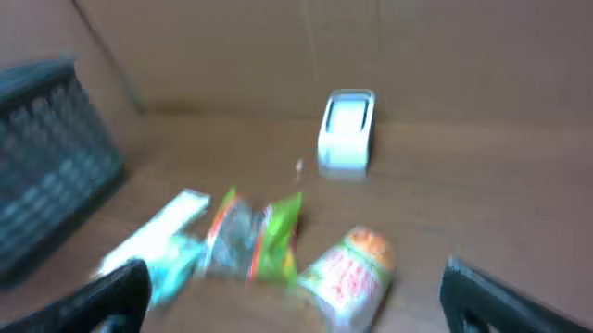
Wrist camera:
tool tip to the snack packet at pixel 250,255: 34.6 cm
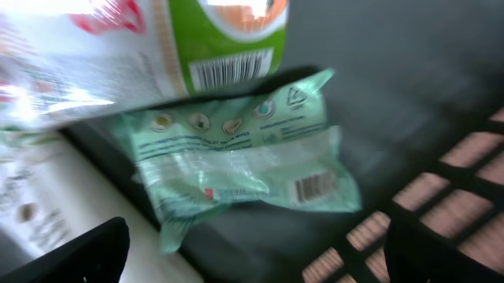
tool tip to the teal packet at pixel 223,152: 5.6 cm
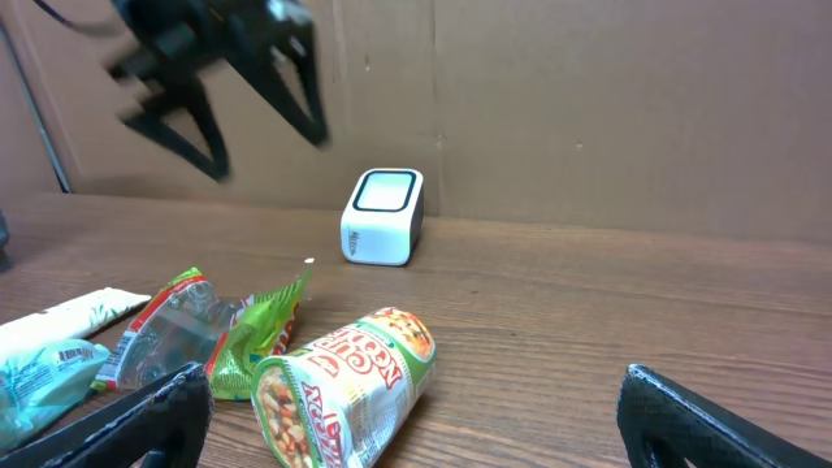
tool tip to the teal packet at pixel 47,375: 38.0 cm
